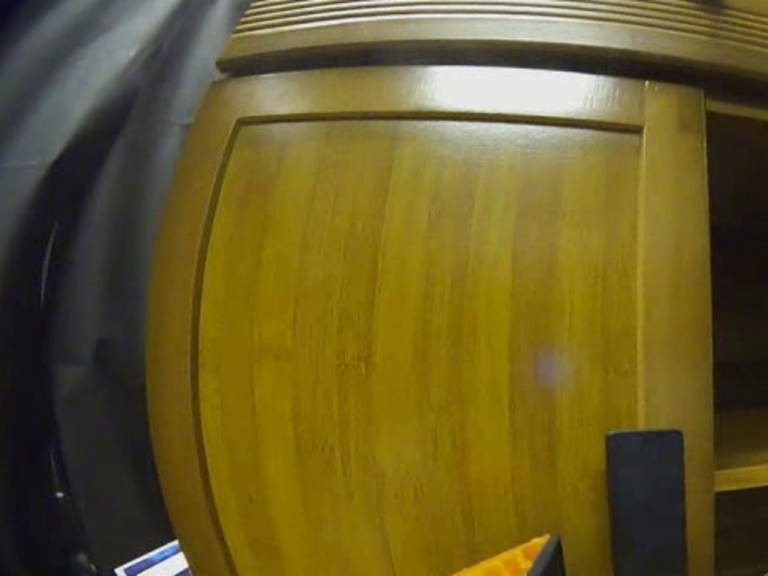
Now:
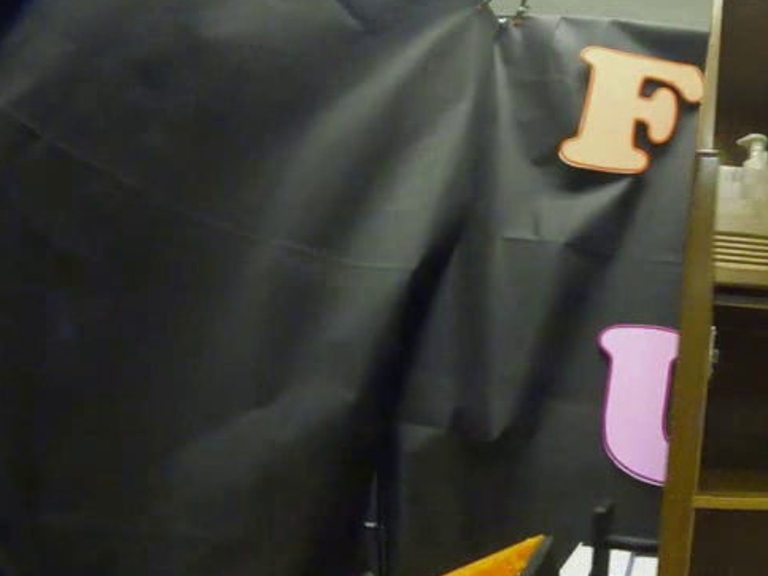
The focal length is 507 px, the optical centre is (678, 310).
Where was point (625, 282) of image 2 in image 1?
hidden
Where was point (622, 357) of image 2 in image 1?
hidden
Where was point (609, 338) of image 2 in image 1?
hidden
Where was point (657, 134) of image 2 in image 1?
out of view
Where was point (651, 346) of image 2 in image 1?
hidden
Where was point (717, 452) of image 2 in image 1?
hidden
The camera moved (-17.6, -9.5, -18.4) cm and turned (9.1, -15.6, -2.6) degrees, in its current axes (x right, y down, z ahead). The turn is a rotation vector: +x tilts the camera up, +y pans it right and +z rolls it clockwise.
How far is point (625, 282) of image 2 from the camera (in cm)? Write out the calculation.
In image 1: hidden, so can't triangulate
Depth by eye ≈ 81.9 cm
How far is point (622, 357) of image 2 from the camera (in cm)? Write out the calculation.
In image 1: hidden, so can't triangulate
Depth by eye ≈ 78.1 cm
